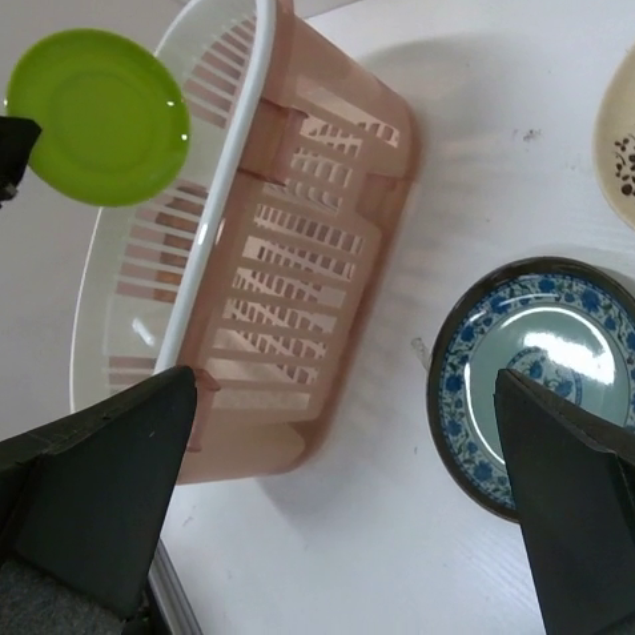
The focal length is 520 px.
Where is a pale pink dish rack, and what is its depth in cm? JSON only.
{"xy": [240, 276], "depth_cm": 34.5}
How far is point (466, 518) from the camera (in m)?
0.329
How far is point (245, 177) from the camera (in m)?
0.316
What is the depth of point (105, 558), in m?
0.098
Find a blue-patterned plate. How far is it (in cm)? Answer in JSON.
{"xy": [551, 318], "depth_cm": 30.7}
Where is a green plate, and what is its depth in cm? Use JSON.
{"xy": [109, 109], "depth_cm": 47.4}
